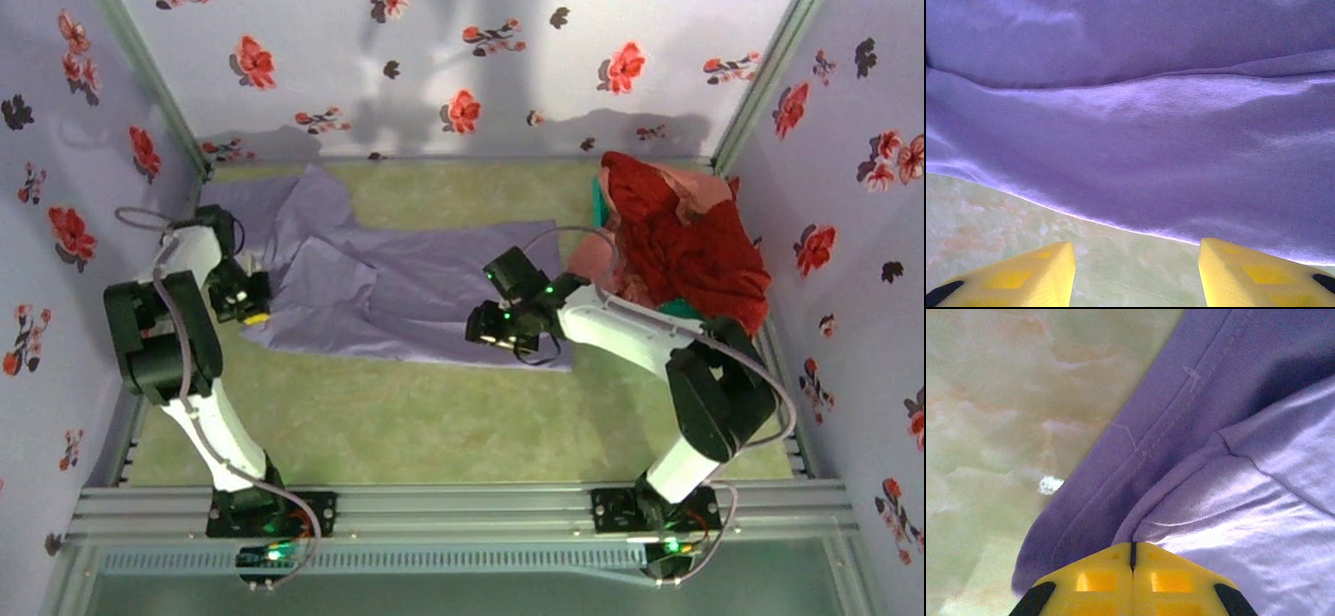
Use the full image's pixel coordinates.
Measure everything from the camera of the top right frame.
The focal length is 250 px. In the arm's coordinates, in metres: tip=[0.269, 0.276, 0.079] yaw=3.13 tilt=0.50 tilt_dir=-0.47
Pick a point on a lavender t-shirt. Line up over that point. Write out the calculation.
Lavender t-shirt: at (1137, 160)
Spot straight below the gripper: (1183, 192)
Gap right in the picture: about -0.029 m
Gap up in the picture: about 0.018 m
Picture right, in the arm's axes = (cos(yaw), sin(yaw)) = (cos(3.13), sin(3.13)) = (-1.000, 0.012)
Picture up, in the arm's axes = (-sin(yaw), cos(yaw)) = (-0.012, -1.000)
Move = gap right * picture right + gap up * picture up = -0.029 * (-1.000, 0.012) + 0.018 * (-0.012, -1.000) = (0.029, -0.018) m
Goal = tip + move = (0.269, 0.276) + (0.029, -0.018) = (0.298, 0.258) m
Length of the move = sqrt(0.029^2 + (-0.018)^2) = 0.034 m
Lined up before moving (within 0.02 m)? 0.034 >= 0.02, so no
